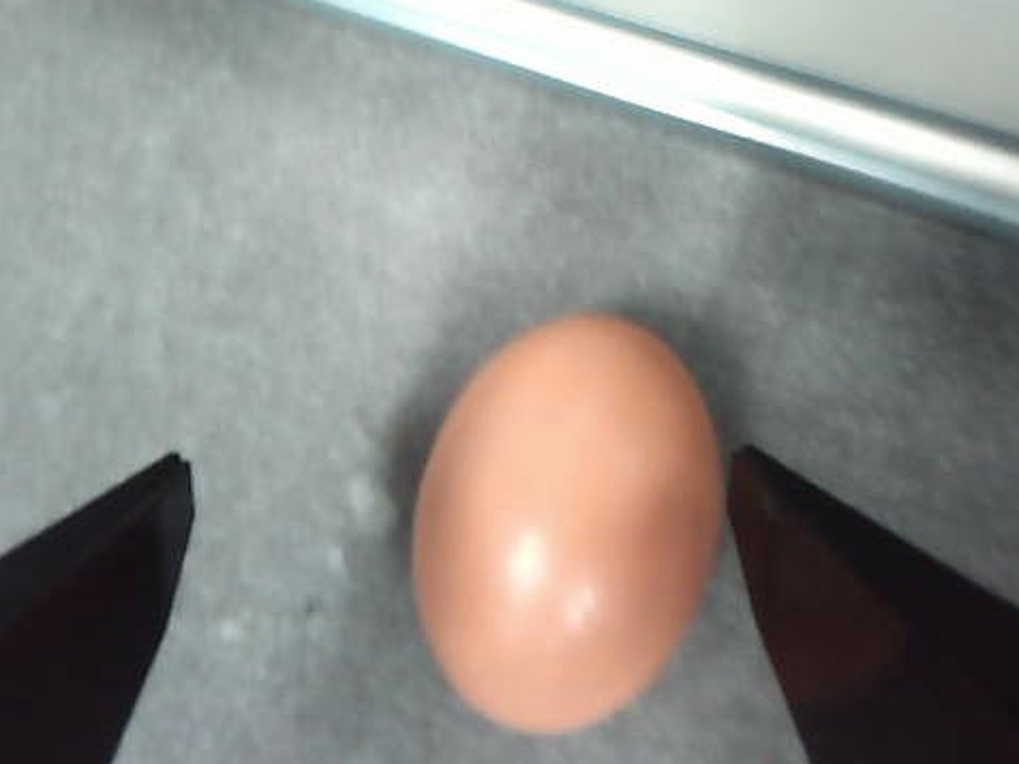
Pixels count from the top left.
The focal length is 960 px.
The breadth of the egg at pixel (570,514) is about 4.4 cm.
